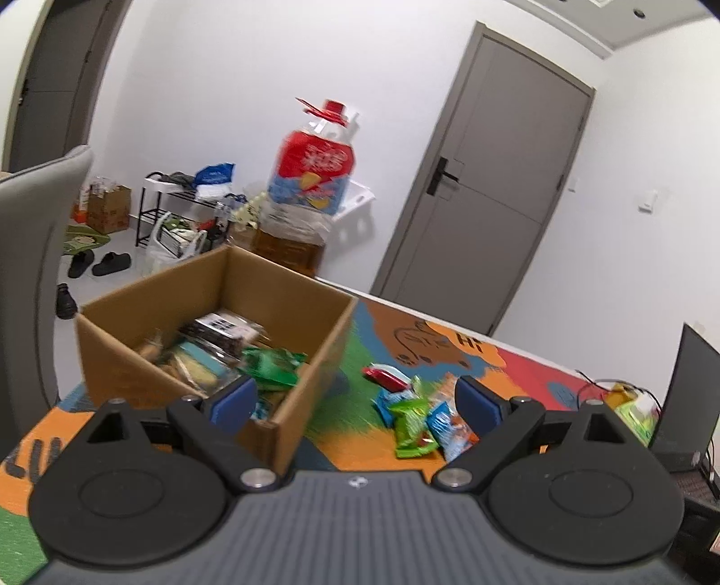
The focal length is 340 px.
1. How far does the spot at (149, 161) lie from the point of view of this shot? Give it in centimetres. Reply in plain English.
By my estimate, the spot at (149, 161) is 187 cm from the camera.
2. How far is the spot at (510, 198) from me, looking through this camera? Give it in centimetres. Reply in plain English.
From the lens, the spot at (510, 198) is about 177 cm away.
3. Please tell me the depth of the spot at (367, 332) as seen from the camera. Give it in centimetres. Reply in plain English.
From the lens, the spot at (367, 332) is about 49 cm away.
